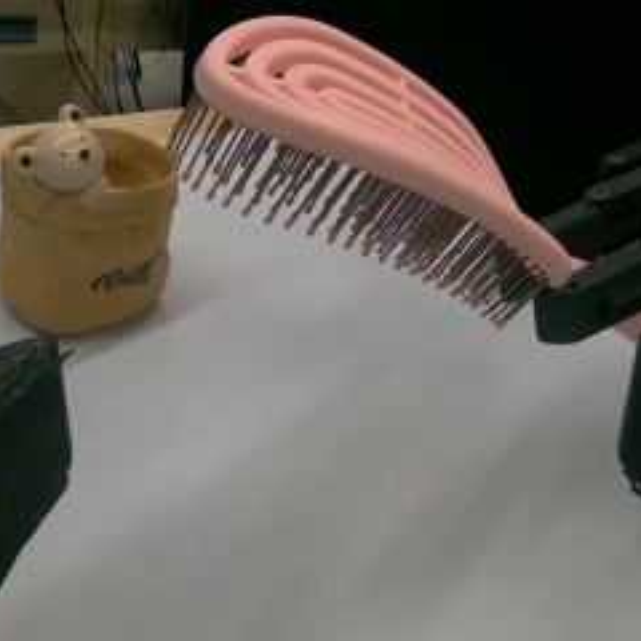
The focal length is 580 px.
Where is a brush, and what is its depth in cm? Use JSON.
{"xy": [319, 140], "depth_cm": 12.5}
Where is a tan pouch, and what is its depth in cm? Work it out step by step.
Location: (81, 257)
Edge pixels: (1, 224), (166, 238)
Size in the image = sqrt((166 - 1)^2 + (238 - 224)^2) = 166 px
Physical size ≈ 7.3 cm
Distance from the camera = focal length * physical size / size in the image = 580 * 7.3 / 166 = 25.5 cm
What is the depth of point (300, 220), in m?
0.438
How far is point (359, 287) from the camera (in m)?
0.384
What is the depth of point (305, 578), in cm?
21.4
